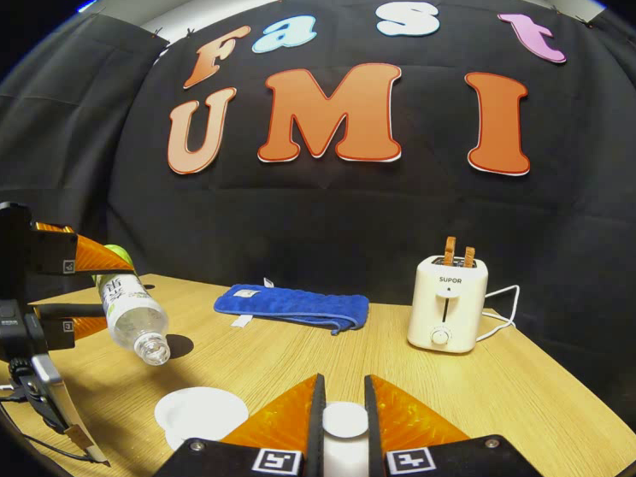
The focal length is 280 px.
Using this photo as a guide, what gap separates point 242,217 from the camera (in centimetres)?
70.3

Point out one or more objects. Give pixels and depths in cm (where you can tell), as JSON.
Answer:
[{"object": "blue towel", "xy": [291, 309], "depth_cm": 53.3}, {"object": "toaster", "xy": [447, 303], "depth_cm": 35.2}, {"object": "white teacup lid", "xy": [345, 421]}]

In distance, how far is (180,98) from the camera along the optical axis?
0.754 metres

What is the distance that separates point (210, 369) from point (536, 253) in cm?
64.9

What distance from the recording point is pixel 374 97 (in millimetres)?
536

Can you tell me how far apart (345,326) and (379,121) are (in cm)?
49.2

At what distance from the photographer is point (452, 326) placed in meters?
0.346

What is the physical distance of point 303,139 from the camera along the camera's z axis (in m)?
0.617

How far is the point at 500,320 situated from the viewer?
449 millimetres

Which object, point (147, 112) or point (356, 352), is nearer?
point (356, 352)

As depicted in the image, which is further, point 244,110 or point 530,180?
point 244,110

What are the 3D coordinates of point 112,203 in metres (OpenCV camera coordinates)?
(-0.877, -0.189, 0.902)

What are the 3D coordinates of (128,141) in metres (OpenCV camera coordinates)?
(-0.800, -0.473, 0.864)

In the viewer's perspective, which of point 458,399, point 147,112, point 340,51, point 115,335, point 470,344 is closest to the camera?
point 115,335

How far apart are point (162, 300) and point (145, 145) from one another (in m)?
0.659

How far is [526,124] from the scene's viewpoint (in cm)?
40.4

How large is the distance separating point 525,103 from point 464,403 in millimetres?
653

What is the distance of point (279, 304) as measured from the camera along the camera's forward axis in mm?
552
